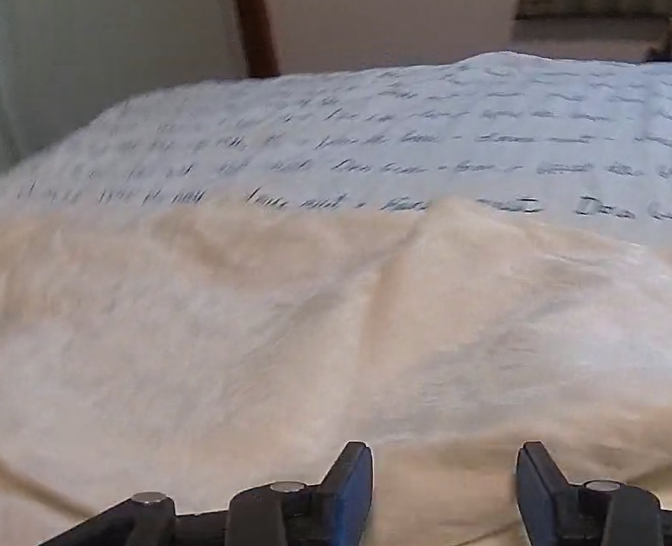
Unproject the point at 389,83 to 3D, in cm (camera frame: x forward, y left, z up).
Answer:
(66.1, -5.3, 20.6)

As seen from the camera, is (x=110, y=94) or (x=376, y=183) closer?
(x=376, y=183)

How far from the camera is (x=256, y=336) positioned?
0.855 feet

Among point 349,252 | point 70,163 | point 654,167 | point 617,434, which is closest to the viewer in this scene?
point 617,434

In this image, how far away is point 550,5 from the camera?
4.142ft

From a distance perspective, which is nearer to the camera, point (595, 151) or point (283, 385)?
point (283, 385)

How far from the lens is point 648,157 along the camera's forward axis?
1.204 feet

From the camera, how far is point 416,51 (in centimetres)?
152.2

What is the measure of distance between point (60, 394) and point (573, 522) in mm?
227

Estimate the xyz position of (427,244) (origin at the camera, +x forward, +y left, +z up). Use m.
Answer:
(0.283, -0.041, 0.013)

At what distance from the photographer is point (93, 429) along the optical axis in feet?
0.743

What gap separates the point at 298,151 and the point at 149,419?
0.328 meters

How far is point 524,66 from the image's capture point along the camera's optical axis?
2.165ft

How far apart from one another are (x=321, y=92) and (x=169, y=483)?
54.6cm

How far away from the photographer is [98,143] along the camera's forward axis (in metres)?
0.669

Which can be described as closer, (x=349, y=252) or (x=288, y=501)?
(x=288, y=501)

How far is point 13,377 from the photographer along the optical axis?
0.273 metres

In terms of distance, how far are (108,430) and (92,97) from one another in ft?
4.010

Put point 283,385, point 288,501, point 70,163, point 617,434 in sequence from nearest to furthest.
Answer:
point 288,501, point 617,434, point 283,385, point 70,163

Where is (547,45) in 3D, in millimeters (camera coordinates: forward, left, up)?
(1340, -471, 538)

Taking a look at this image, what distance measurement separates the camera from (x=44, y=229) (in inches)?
17.55

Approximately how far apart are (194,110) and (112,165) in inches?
6.91

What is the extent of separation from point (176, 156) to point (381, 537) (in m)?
0.476
